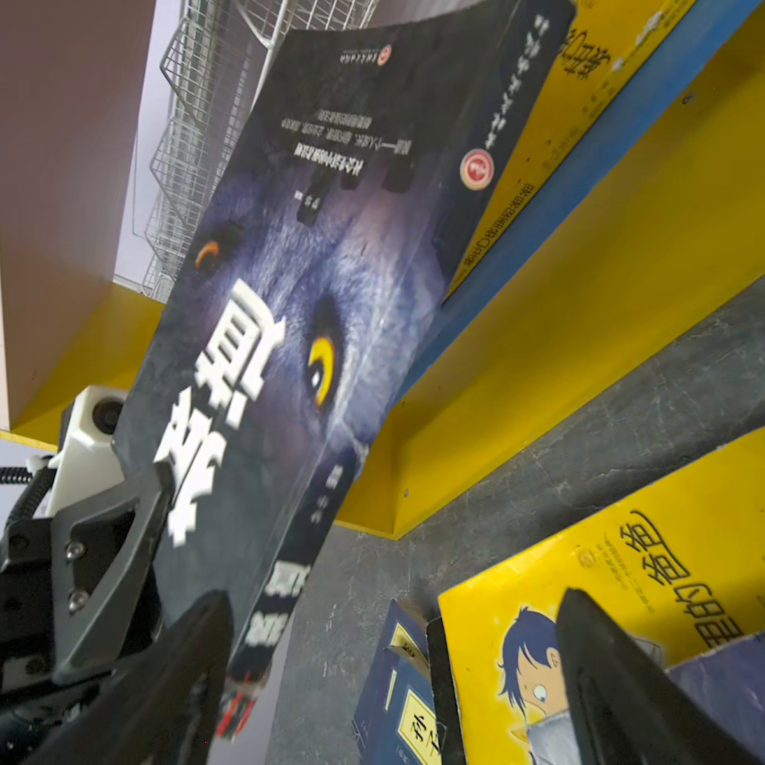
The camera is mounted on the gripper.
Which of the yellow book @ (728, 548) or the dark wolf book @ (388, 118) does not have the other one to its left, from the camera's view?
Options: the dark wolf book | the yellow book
the dark wolf book
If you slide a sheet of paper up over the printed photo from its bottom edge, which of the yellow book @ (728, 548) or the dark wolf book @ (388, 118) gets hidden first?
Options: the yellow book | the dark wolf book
the yellow book
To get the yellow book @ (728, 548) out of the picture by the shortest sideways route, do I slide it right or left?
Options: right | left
right
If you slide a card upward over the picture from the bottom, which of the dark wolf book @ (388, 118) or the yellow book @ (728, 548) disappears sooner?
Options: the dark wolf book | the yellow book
the yellow book
